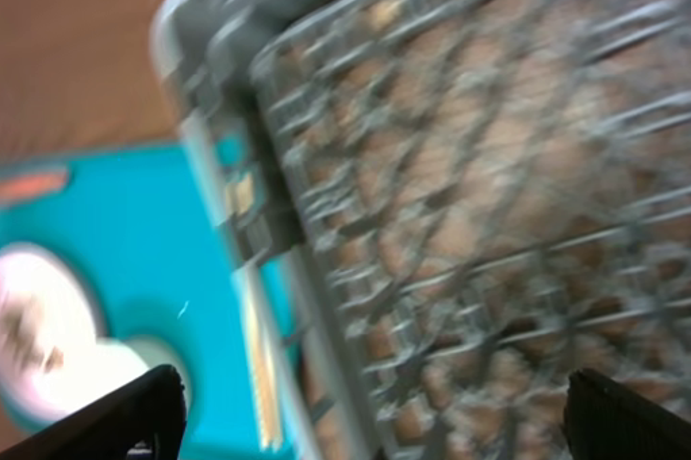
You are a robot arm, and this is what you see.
[INFO] L/R offset from the gripper to the teal tray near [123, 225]: 0.248 m to the left
[INFO] gripper advance to level with the teal tray: 0.319 m
